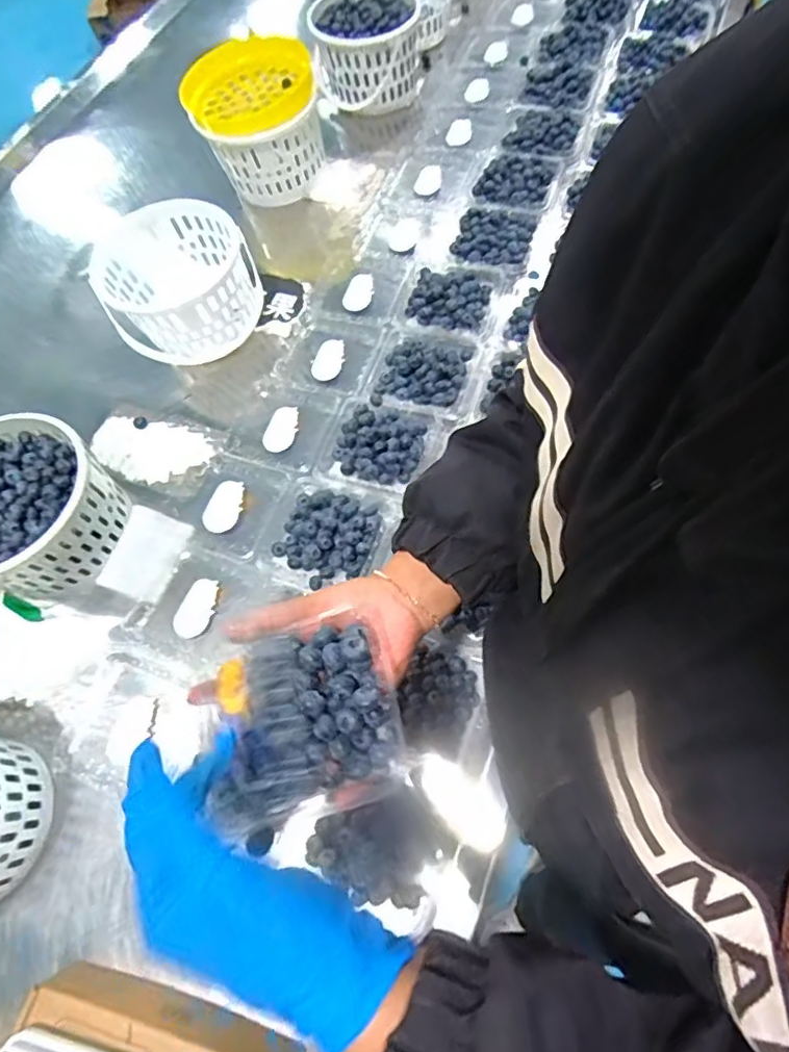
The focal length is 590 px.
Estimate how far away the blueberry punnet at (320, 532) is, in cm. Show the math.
Endpoints: (272, 544), (380, 544)
Real size ≈ 11.5 cm
Apparent size = 380 − 272 = 108 px
Depth = focal length × real size / apparent size = 590 × 11.5 / 108 = 62.8 cm
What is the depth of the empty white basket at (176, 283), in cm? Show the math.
Endpoints: (89, 282), (262, 282)
Real size ≈ 21.9 cm
Apparent size = 262 − 89 = 173 px
Depth = focal length × real size / apparent size = 590 × 21.9 / 173 = 74.7 cm
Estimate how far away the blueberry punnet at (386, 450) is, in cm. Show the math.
Endpoints: (339, 433), (423, 456)
Real size ≈ 9.9 cm
Apparent size = √((423 − 339)² + (456 − 433)²) = 87 px
Depth = focal length × real size / apparent size = 590 × 9.9 / 87 = 67.1 cm
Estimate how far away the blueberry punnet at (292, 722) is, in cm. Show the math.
Endpoints: (184, 781), (395, 694)
Real size ≈ 13.1 cm
Apparent size = √((395 − 184)² + (781 − 694)²) = 228 px
Depth = focal length × real size / apparent size = 590 × 13.1 / 228 = 33.9 cm
